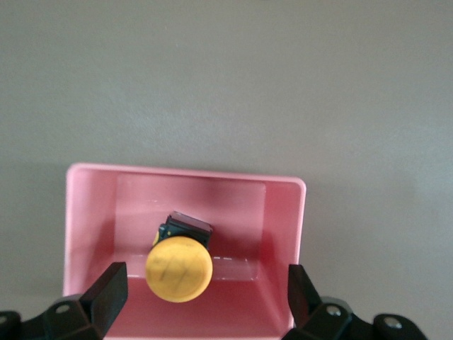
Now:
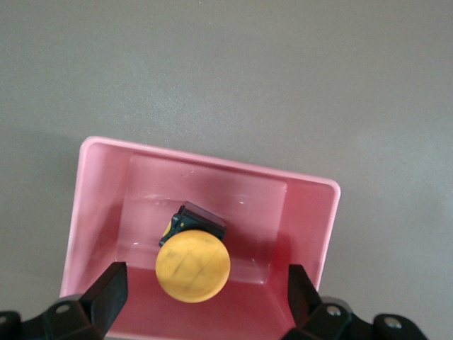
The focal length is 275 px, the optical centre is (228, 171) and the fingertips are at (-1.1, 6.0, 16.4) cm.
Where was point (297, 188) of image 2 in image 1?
[274, 188]
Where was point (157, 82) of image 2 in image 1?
[135, 105]
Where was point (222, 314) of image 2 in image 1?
[215, 311]
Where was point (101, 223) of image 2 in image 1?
[95, 239]
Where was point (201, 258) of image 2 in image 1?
[184, 261]
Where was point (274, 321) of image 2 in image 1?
[266, 315]
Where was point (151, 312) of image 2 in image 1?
[147, 315]
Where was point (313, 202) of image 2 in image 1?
[288, 200]
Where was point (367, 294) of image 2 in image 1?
[354, 278]
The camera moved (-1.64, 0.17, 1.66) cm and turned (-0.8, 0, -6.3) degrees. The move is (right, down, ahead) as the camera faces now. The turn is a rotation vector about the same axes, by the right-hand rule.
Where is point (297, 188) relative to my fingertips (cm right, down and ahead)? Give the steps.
In image 1: (274, 188)
Lens distortion: small
Corrected for the turn = (274, 188) rotated by (0.8, 0, 6.3) degrees = (272, 189)
Disparity in x = 272 - 297 = -25 px
Pixels from centre = 272 - 228 = 44 px
Depth = (focal length * move right - pixels from centre * move ahead) / disparity = (275 * (-1.64) - 44 * 1.66) / (-25) = (-451 - 73.04) / (-25) = -524.04 / (-25) = 21.0 cm
Right of the camera = (x - centre x) * depth / focal length = (297 - 228) * 21.0 / 275 = 5.3 cm
Down from the camera = (y - centre y) * depth / focal length = (188 - 171) * 21.0 / 275 = 1.3 cm
From the fingertips = (right, down, depth) - fingertips = (5.3, 1.3, 21.0) - (-1.1, 6.0, 16.4) = (6.4, -4.7, 4.6) cm
Would closing now pinch that exact spot? no
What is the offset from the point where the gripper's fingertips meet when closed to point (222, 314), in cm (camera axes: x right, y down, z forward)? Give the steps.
In image 1: (215, 311)
Lens distortion: small
Corrected for the turn = (215, 311) rotated by (0.8, 0, 6.3) degrees = (200, 304)
Disparity in x = 200 - 222 = -22 px
Pixels from centre = 200 - 228 = -28 px
Depth = (focal length * move right - pixels from centre * move ahead) / disparity = (275 * (-1.64) - (-28) * 1.66) / (-22) = (-451 - (-46.48)) / (-22) = -404.52 / (-22) = 18.4 cm
Right of the camera = (x - centre x) * depth / focal length = (222 - 228) * 18.4 / 275 = -0.4 cm
Down from the camera = (y - centre y) * depth / focal length = (314 - 171) * 18.4 / 275 = 9.6 cm
From the fingertips = (right, down, depth) - fingertips = (-0.4, 9.6, 18.4) - (-1.1, 6.0, 16.4) = (0.7, 3.6, 2.0) cm
Would closing now pinch that exact spot? no
